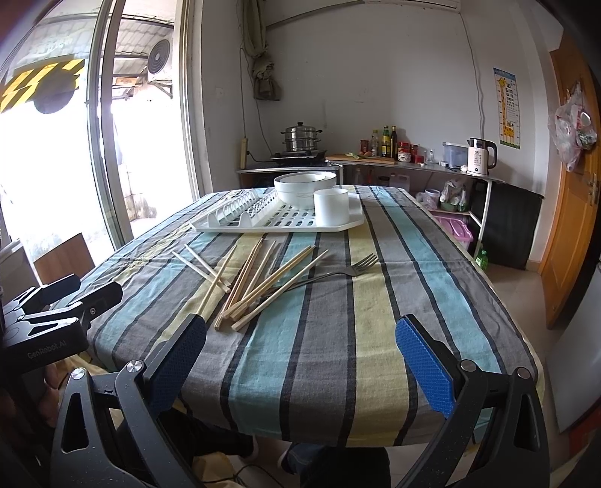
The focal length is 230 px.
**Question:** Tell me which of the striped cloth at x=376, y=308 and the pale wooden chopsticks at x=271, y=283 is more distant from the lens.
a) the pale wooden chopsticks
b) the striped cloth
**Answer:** a

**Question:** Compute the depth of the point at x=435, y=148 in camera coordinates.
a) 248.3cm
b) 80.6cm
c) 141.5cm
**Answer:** c

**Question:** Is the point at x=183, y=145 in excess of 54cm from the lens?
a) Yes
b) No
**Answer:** a

